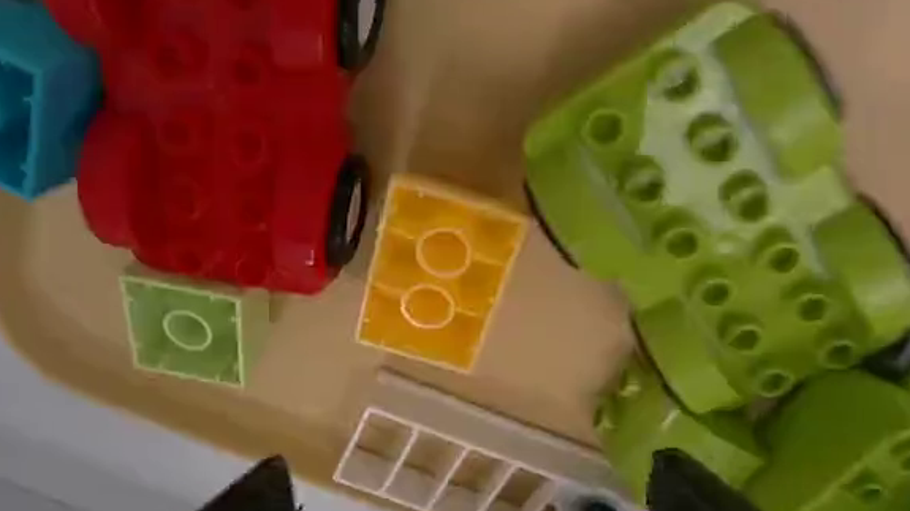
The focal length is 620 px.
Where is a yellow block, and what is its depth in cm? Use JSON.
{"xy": [439, 258], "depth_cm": 14.5}
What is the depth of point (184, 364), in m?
0.169
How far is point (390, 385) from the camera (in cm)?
19.1
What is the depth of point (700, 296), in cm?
14.1
